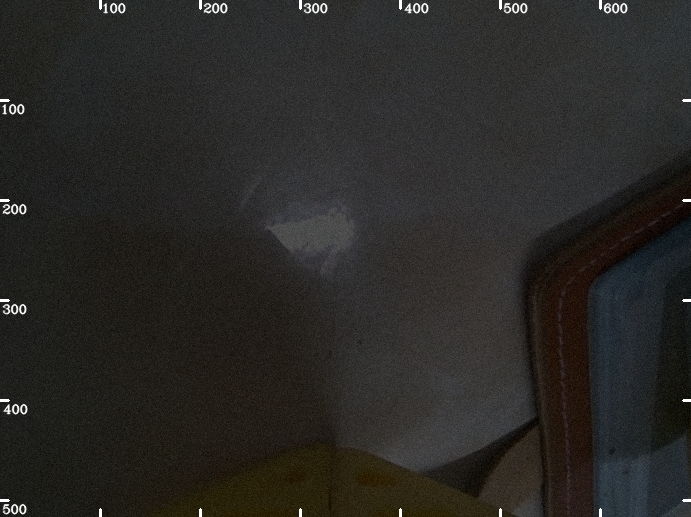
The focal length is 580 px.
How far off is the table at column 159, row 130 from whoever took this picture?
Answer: around 0.057 m
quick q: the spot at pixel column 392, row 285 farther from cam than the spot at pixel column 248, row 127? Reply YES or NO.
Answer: YES
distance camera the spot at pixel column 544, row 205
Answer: around 0.089 m
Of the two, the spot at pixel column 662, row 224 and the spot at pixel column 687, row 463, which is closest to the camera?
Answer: the spot at pixel column 662, row 224
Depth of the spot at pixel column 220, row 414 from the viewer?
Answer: around 0.078 m
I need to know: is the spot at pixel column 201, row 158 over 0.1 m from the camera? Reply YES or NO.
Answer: NO
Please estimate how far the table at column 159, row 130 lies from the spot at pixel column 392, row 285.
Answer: around 0.039 m
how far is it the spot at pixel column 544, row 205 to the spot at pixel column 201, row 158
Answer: around 0.054 m
